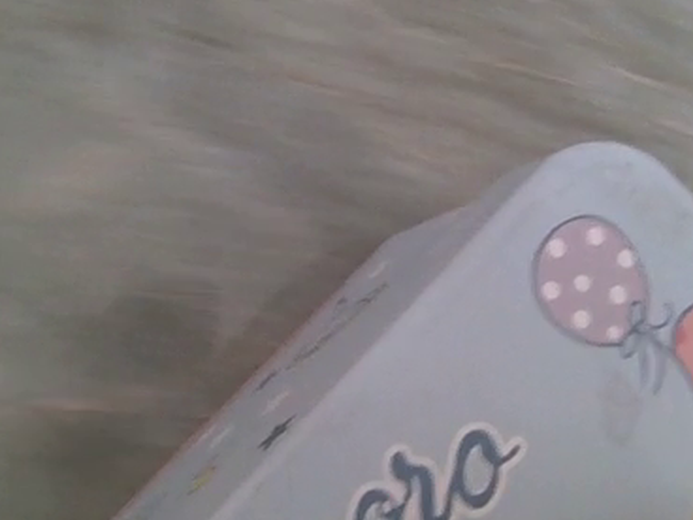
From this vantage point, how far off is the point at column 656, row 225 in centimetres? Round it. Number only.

10

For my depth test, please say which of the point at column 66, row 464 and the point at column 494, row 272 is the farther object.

point at column 66, row 464

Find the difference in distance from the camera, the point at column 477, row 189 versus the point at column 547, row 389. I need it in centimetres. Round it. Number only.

9

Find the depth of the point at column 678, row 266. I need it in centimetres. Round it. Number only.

10

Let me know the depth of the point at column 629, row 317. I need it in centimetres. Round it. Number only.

10

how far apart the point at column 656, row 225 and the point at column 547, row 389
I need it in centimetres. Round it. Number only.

3

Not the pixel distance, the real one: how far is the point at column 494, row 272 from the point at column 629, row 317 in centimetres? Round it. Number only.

2

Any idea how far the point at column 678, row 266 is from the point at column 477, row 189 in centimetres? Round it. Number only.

8

